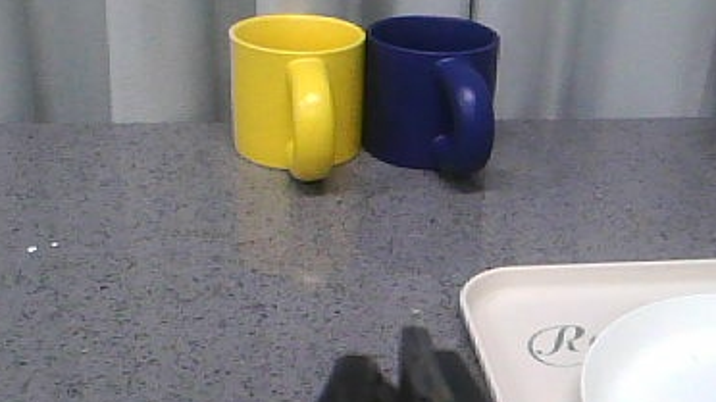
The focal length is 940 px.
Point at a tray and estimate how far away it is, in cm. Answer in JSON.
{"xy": [536, 320], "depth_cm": 46.7}
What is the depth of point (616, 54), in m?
0.711
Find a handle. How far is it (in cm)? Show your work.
Pixel: (312, 127)
Edges: (310, 58), (310, 179)
Size in pixels = 179 - 58 = 121 px
Actual size ~ 7.4 cm
Depth = focal length * actual size / size in pixels = 940 * 7.4 / 121 = 57.5 cm
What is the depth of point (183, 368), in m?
0.420
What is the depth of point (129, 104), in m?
0.678
